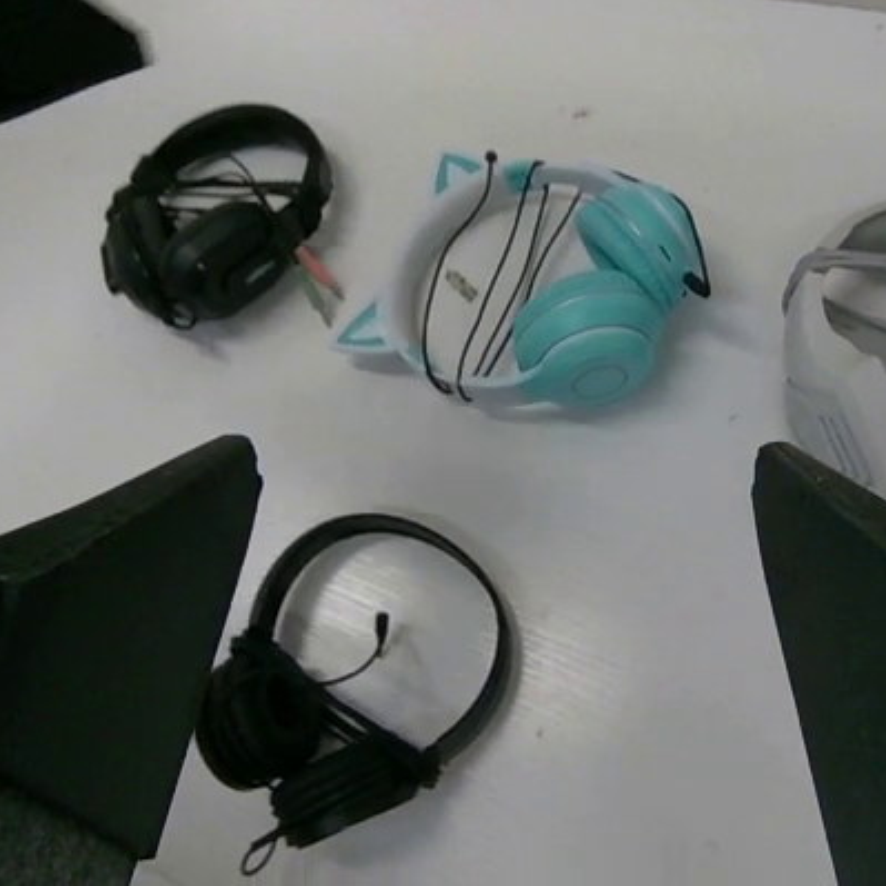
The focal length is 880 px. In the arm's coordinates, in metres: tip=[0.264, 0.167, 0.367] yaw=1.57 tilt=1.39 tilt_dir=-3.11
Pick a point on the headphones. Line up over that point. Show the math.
Headphones: pixel (560, 298)
Where the gripper would land: (653, 713)
Error right in the picture ≈ -0.034 m
Error up in the picture ≈ 0.211 m
Picture right, in the arm's axes = (cos(yaw), sin(yaw)) = (cos(1.57), sin(1.57)) = (0.001, 1.000)
Picture up, in the arm's axes = (-sin(yaw), cos(yaw)) = (-1.000, 0.001)
Move = error right × picture right + error up × picture up = -0.034 × (0.001, 1.000) + 0.211 × (-1.000, 0.001) = (-0.211, -0.034) m
Target = tip + move = (0.264, 0.167) + (-0.211, -0.034) = (0.053, 0.133) m
Length of the move = √((-0.211)² + (-0.034)²) = 0.214 m
Lined up already (within 0.02 m)? 0.214 ≥ 0.02, so no
